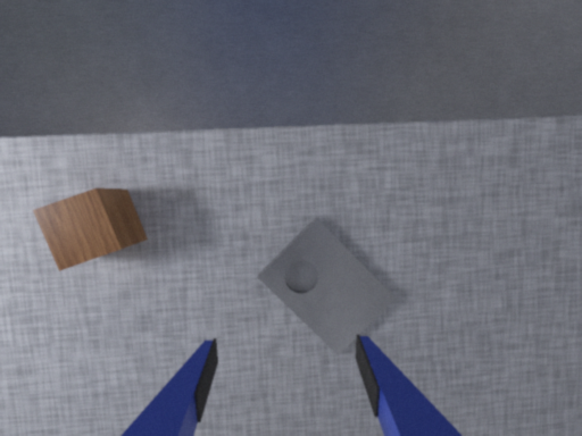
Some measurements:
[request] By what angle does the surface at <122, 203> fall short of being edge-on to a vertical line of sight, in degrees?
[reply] ~0 degrees.
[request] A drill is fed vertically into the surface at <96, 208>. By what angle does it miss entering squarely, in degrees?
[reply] ~1 degree.
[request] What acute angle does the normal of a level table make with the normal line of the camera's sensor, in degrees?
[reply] ~6 degrees.
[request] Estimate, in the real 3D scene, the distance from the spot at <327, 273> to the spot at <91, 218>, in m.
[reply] ~0.210 metres.
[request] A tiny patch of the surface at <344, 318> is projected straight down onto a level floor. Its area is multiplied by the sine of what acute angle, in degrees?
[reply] ~90 degrees.
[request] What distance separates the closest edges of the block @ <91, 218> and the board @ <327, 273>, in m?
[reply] ~0.112 metres.
